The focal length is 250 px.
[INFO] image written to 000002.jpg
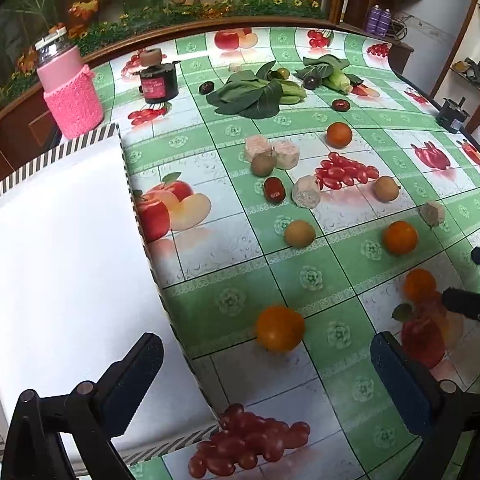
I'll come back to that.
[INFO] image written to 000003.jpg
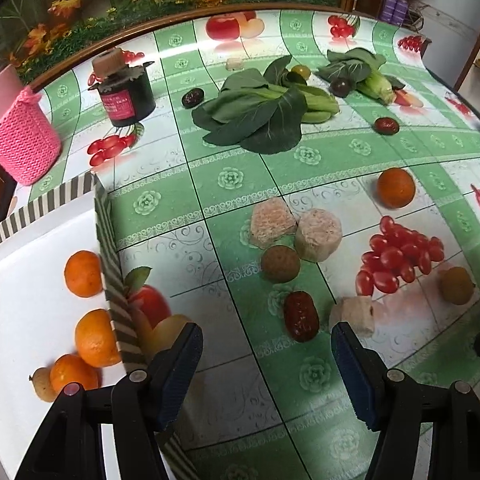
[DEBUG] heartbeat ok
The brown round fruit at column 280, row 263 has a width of 0.02 meters.
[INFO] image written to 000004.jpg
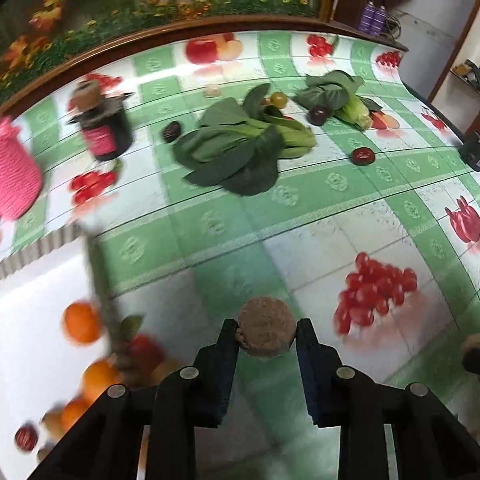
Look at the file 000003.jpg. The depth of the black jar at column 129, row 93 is 0.18 meters.
